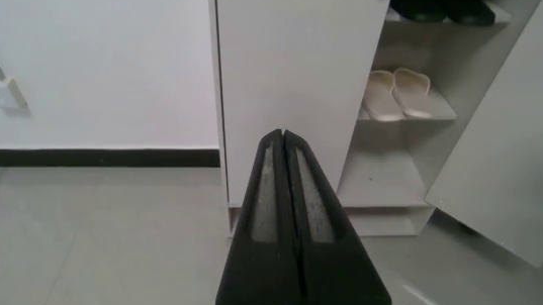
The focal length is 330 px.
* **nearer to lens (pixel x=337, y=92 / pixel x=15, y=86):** Pixel x=337, y=92
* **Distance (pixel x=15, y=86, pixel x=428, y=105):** 905 millimeters
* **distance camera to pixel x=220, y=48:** 448 millimeters
